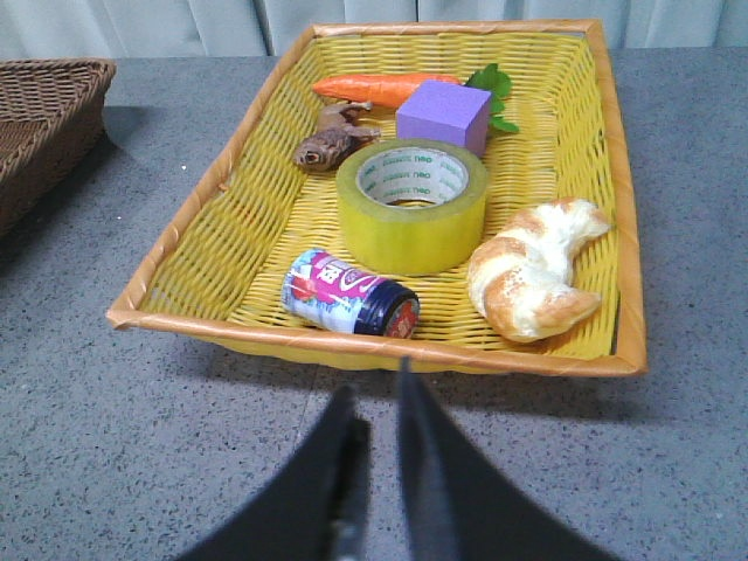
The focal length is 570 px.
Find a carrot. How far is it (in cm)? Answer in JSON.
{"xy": [375, 85], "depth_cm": 53.6}
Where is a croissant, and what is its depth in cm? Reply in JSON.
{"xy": [532, 274], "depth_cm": 33.1}
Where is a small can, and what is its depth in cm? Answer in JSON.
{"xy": [348, 296], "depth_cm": 34.3}
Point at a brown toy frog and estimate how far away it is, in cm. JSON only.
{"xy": [327, 140], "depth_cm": 49.8}
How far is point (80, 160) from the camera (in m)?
0.584
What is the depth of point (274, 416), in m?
0.349
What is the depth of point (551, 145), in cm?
51.1
